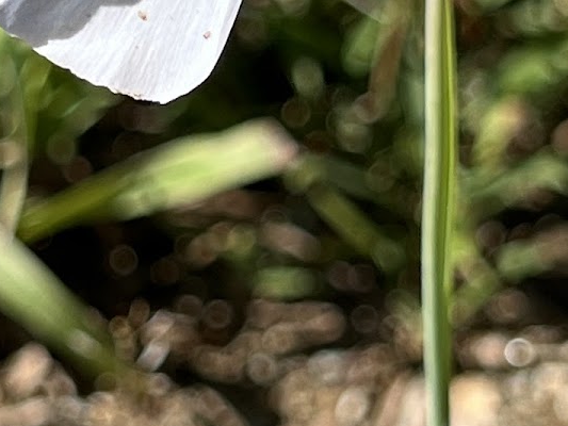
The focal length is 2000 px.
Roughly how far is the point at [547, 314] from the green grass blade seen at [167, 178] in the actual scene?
I'd say 6.7 centimeters.

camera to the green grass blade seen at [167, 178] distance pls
It's about 29.1 centimeters away.

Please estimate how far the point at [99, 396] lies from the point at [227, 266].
Roughly 3.4 centimeters in a straight line.

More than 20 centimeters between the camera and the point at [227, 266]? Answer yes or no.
yes

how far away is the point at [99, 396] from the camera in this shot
The point at [99, 396] sits about 30.3 centimeters away.

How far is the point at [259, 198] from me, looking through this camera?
I'd say 32.8 centimeters.

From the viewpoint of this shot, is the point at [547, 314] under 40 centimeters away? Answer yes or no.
yes

